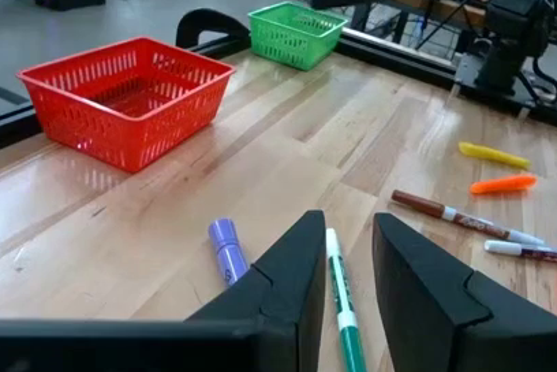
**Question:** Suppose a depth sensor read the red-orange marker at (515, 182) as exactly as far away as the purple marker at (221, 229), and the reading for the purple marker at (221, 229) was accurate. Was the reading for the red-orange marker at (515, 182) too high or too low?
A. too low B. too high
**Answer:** A. too low

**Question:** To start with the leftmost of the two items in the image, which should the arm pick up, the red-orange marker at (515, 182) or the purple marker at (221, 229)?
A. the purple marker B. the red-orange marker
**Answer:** A. the purple marker

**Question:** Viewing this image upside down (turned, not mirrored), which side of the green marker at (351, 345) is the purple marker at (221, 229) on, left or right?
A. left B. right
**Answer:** B. right

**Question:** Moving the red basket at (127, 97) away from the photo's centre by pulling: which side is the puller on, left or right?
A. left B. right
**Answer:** A. left

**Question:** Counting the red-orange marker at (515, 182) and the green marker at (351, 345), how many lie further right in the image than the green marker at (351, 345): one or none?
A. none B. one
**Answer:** B. one

